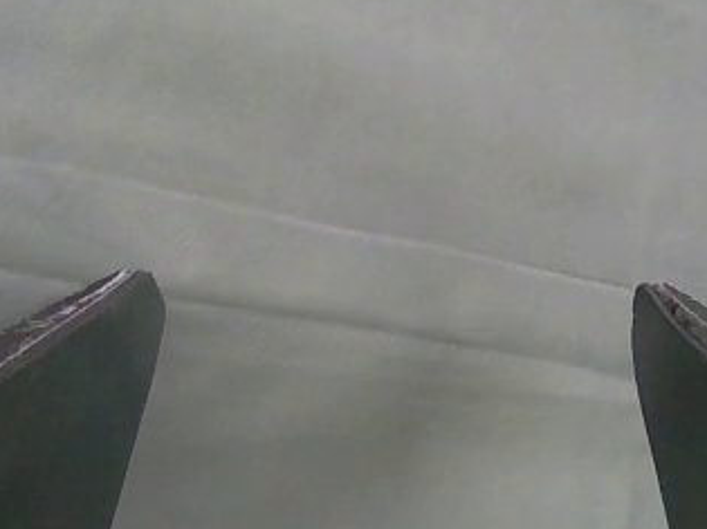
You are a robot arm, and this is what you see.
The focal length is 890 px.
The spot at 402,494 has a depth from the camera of 7.9 in.
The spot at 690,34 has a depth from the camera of 9.6 in.
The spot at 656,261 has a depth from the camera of 9.3 in.
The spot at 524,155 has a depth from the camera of 8.5 in.
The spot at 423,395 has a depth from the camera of 8.0 in.
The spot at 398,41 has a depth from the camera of 8.0 in.
